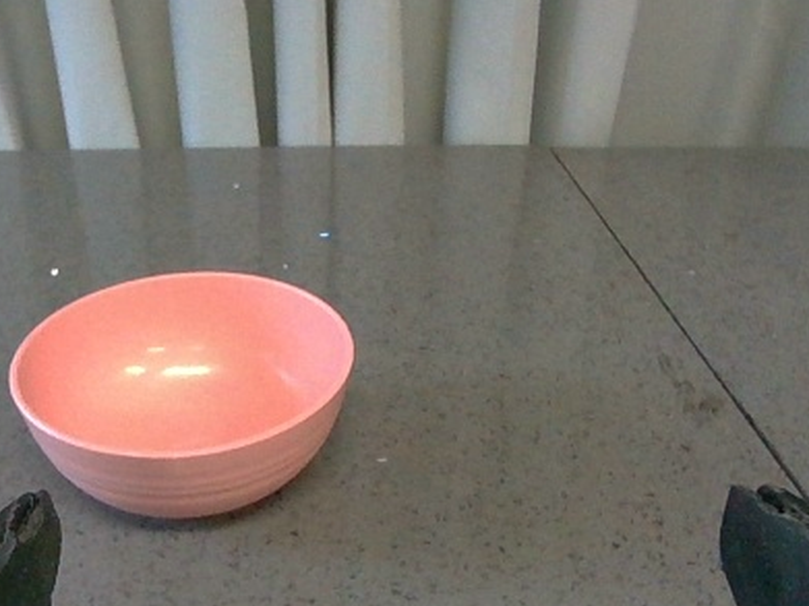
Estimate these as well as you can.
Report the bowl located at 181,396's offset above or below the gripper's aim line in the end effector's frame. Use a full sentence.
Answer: The gripper's vertical error to the bowl located at 181,396, expressed in its own frame, is 14.8 cm down.
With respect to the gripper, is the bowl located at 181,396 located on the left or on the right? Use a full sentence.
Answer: In this image, the bowl located at 181,396 sits on the gripper's left.
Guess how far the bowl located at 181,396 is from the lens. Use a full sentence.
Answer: The bowl located at 181,396 has a depth from the camera of 37.9 cm.
